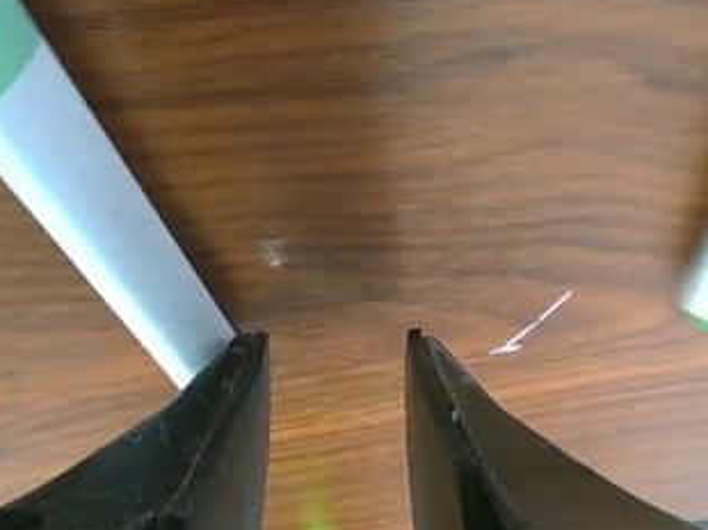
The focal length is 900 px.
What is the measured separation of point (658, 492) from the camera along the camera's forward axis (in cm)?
30.3

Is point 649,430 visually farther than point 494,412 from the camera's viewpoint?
Yes

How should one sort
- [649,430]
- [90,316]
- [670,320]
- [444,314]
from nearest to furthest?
[90,316] < [444,314] < [670,320] < [649,430]

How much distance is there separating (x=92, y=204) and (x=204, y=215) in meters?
0.023

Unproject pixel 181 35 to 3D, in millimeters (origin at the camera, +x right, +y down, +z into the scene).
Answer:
(-19, -26, 99)

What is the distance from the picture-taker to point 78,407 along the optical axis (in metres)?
0.172

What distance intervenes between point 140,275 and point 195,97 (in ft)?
0.091

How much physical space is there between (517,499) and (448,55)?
55mm

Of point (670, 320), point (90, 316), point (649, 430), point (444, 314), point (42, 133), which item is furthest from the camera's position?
point (649, 430)

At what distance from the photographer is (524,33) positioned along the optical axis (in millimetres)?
109

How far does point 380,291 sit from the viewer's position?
6.14 inches

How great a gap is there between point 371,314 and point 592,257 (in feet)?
0.133

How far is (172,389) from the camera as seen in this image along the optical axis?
17.2 cm

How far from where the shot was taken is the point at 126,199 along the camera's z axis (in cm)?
11.2

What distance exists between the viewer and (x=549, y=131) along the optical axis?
127 millimetres

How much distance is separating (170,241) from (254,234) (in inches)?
0.58

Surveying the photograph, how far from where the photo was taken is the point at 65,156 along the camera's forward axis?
10.0 centimetres

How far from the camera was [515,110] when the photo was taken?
12.1 centimetres

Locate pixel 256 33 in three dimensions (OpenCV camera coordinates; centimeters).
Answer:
(-1.1, -2.6, 10.1)

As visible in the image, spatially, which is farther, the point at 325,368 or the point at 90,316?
the point at 325,368

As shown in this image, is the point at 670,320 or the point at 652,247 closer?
the point at 652,247

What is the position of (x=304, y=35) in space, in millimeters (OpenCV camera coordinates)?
(-6, -26, 103)
